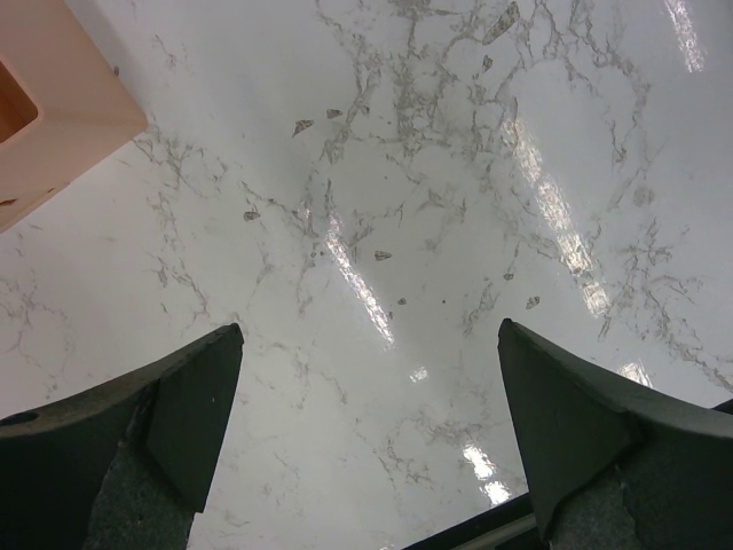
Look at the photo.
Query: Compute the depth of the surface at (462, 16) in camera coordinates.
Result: 24.8 cm
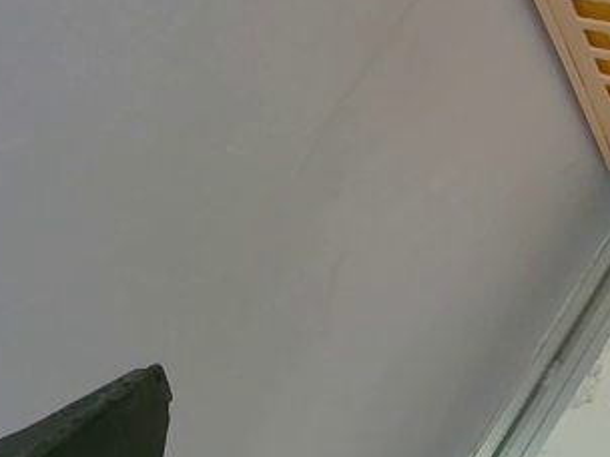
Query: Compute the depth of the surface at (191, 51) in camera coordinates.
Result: 26.5 cm
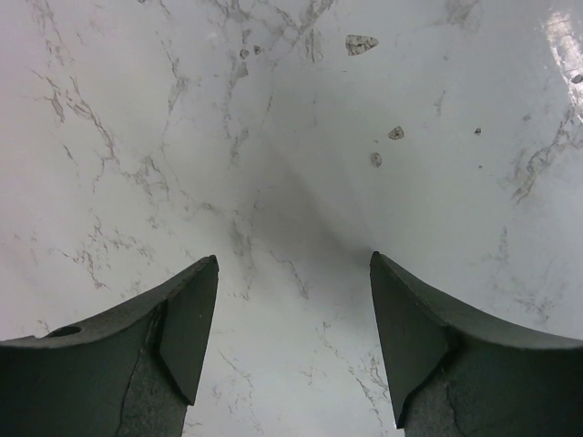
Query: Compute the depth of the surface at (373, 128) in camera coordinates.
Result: 13.2 cm
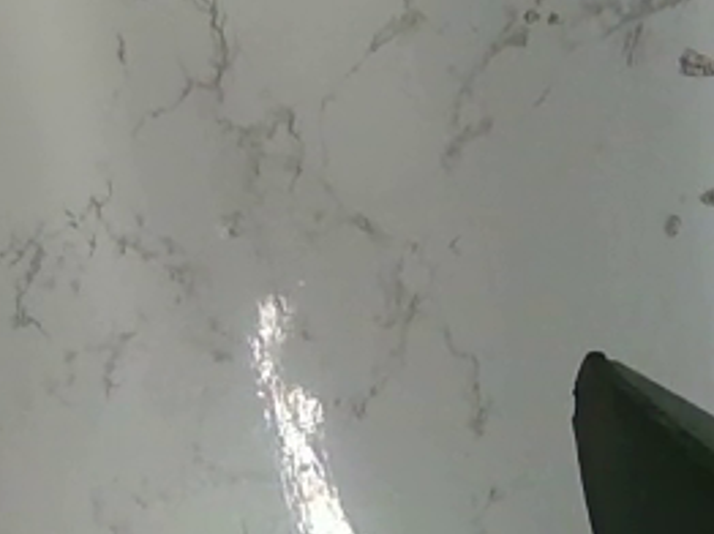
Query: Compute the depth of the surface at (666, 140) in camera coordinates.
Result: 27.8 cm
